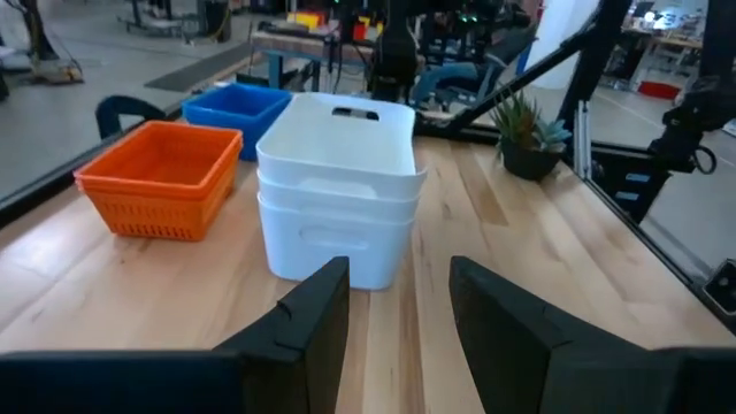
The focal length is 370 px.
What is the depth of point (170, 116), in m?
0.641
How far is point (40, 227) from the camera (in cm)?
37.4
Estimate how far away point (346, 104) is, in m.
0.415
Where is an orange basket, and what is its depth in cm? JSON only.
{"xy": [154, 208], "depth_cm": 35.1}
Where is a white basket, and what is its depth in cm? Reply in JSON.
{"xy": [307, 237], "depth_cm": 31.9}
